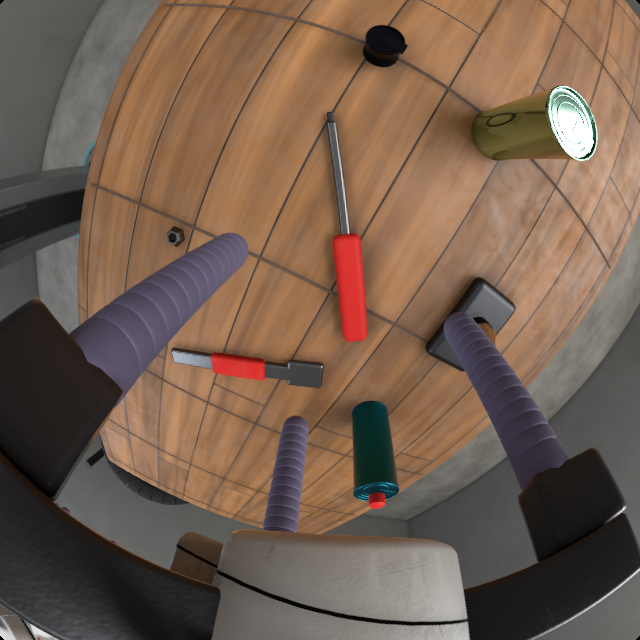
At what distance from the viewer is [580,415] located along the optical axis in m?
1.275

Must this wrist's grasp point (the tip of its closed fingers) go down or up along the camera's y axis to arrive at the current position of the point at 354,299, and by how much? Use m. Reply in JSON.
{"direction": "up", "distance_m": 0.033}

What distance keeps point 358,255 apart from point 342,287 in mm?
39

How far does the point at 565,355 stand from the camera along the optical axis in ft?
4.108

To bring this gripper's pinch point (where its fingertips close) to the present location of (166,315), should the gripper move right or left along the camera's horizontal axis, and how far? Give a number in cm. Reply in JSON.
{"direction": "left", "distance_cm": 4.0}

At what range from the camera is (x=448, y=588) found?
2.5 centimetres

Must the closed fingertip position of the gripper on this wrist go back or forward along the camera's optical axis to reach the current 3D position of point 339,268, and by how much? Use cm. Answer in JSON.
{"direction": "forward", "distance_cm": 14.0}

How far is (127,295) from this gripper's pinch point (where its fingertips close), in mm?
104

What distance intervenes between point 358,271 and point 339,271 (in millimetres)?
20

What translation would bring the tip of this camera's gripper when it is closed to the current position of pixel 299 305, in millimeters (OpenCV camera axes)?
(-30, -28, 183)

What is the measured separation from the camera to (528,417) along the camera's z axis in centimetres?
6.1

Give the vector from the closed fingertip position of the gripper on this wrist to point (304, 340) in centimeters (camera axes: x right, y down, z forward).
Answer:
(-2.5, 1.6, 20.6)

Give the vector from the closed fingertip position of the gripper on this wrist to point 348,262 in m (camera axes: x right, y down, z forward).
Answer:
(0.024, -0.070, 0.135)

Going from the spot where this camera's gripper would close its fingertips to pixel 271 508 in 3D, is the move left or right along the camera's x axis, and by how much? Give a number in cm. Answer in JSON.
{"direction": "left", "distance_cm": 2.9}

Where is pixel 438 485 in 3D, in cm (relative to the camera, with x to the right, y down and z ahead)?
(107.6, 150.3, 197.8)

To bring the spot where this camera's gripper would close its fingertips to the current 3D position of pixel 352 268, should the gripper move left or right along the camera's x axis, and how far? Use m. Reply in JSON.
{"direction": "right", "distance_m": 0.029}

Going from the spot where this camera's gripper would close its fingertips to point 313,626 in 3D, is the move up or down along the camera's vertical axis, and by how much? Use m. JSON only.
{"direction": "down", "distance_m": 0.028}

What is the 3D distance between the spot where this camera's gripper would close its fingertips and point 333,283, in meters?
0.175

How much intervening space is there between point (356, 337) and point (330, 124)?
0.777 feet

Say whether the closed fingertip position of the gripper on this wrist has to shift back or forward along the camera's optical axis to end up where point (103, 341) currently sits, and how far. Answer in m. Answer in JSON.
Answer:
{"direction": "back", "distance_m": 0.103}
